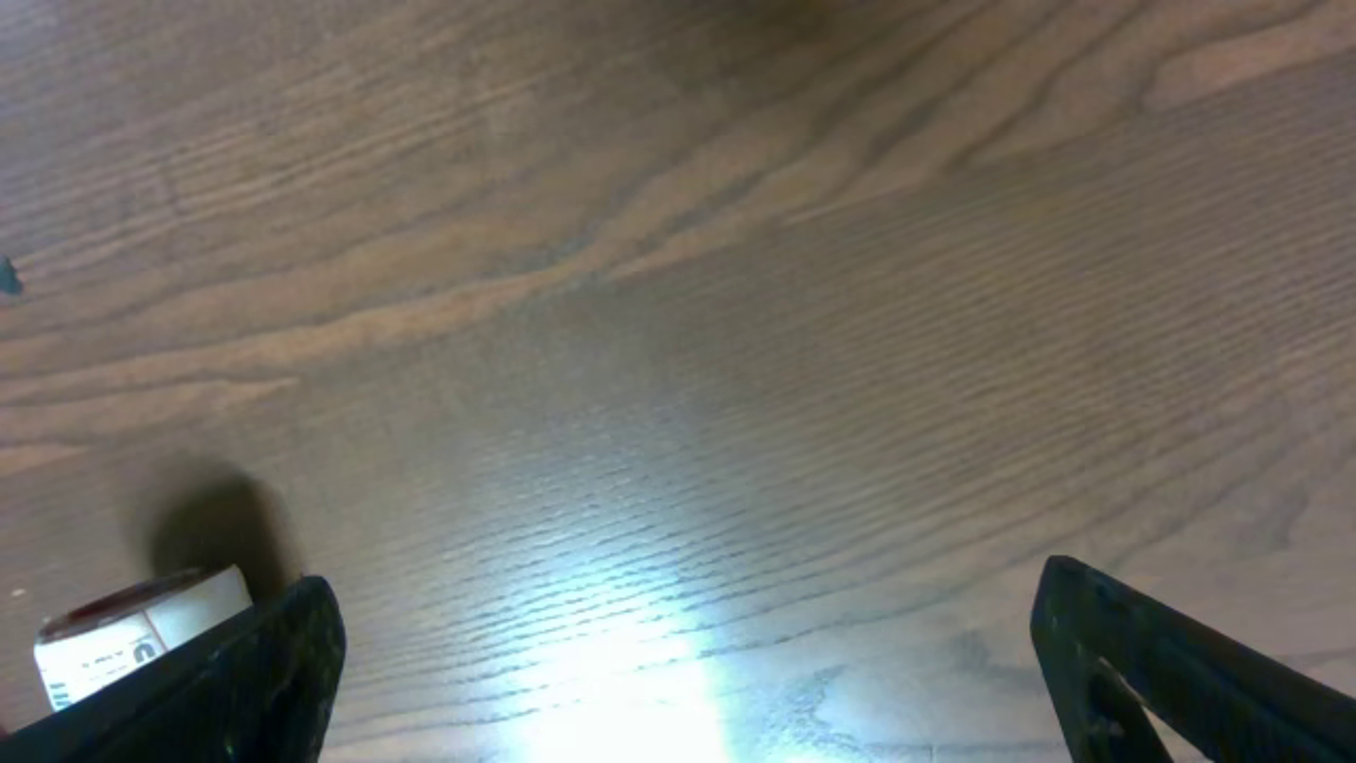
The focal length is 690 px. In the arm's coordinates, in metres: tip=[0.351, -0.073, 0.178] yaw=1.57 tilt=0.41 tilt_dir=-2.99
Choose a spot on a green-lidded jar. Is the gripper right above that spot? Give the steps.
Green-lidded jar: at (128, 632)
Going straight down, the gripper lands at: (705, 455)
Offset right in the picture ~ -0.199 m
Offset up in the picture ~ -0.057 m
Picture right, in the arm's axes = (cos(yaw), sin(yaw)) = (cos(1.57), sin(1.57)) = (0.001, 1.000)
Picture up, in the arm's axes = (-sin(yaw), cos(yaw)) = (-1.000, 0.001)
Move = offset right * picture right + offset up * picture up = -0.199 * (0.001, 1.000) + (-0.057) * (-1.000, 0.001) = (0.057, -0.199) m
Target = tip + move = (0.351, -0.073) + (0.057, -0.199) = (0.408, -0.272) m
Length of the move = sqrt(0.057**2 + (-0.199)**2) = 0.207 m
Lined up (within 0.02 m)? 0.207 >= 0.02, so no
